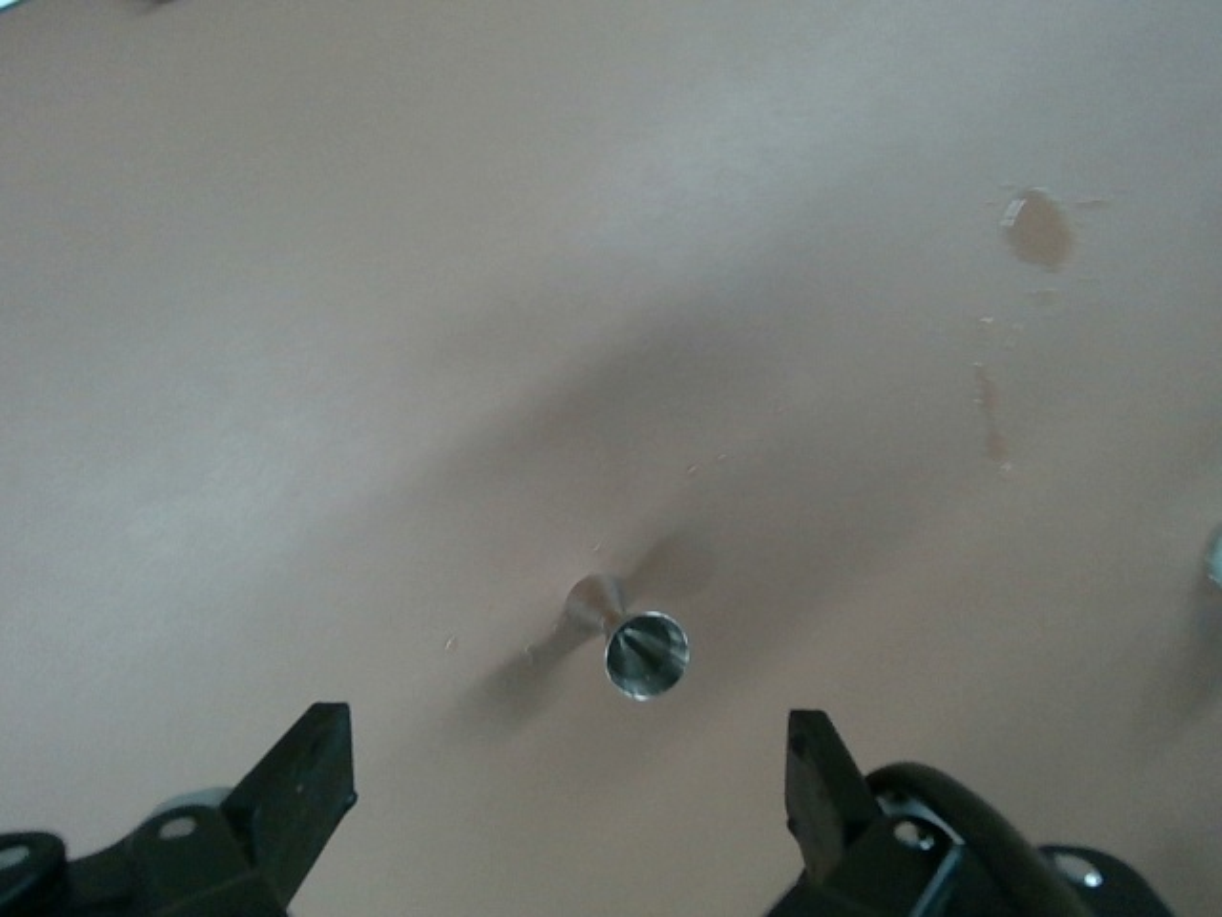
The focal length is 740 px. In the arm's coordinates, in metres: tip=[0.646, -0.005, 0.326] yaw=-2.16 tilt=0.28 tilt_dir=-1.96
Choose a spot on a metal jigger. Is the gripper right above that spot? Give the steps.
Metal jigger: at (632, 642)
Spot straight below the gripper: (464, 548)
Gap right in the image ≈ 0.082 m
Gap up in the image ≈ -0.042 m
Image right, in the arm's axes = (cos(yaw), sin(yaw)) = (cos(-2.16), sin(-2.16)) = (-0.556, -0.831)
Image up, in the arm's axes = (-sin(yaw), cos(yaw)) = (0.831, -0.556)
Move = gap right × image right + gap up × image up = 0.082 × (-0.556, -0.831) + (-0.042) × (0.831, -0.556) = (-0.080, -0.045) m
Target = tip + move = (0.646, -0.005) + (-0.080, -0.045) = (0.566, -0.050) m
Distance to move = √((-0.080)² + (-0.045)²) = 0.092 m
Lined up (within 0.02 m)? 0.092 ≥ 0.02, so no
